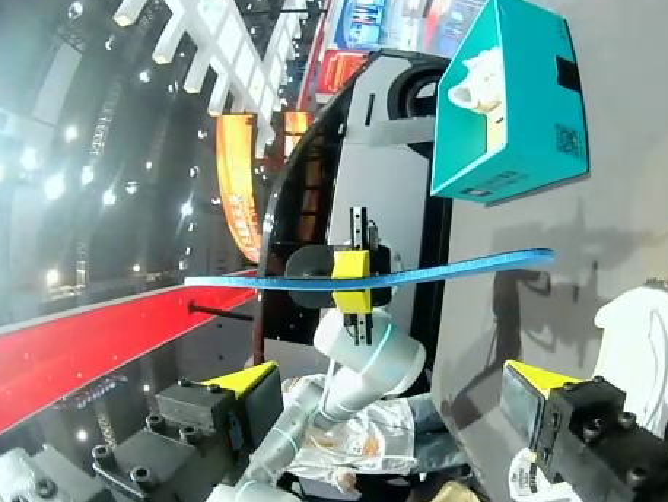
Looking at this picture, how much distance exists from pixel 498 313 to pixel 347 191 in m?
2.17

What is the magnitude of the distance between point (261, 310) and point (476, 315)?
2427mm

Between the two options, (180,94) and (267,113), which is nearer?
(180,94)

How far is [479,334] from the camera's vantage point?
2.077 feet

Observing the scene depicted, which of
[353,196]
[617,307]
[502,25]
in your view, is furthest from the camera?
[353,196]

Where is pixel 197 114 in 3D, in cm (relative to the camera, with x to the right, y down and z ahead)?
(-312.5, -294.6, 590.4)

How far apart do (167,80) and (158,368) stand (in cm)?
582.7

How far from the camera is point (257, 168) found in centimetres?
658.9

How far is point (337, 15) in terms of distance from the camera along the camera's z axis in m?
6.05

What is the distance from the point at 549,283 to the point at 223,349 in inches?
285.82

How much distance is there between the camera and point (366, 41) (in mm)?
6024

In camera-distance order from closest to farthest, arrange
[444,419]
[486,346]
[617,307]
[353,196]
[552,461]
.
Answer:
[552,461]
[617,307]
[486,346]
[444,419]
[353,196]

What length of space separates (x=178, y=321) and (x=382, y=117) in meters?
5.91

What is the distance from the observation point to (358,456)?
1.10 m

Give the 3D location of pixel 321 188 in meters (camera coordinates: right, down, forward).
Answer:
(-0.119, -0.550, 2.725)

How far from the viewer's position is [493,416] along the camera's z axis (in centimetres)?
48.9

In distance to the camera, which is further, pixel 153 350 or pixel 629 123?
pixel 153 350

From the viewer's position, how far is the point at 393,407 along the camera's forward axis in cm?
123.3

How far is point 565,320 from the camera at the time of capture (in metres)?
0.34

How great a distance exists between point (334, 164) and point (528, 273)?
240.7 cm

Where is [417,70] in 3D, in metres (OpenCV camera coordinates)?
(0.735, -1.758, 2.555)

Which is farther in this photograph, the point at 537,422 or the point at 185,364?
the point at 185,364

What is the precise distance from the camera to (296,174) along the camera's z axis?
268.8 centimetres
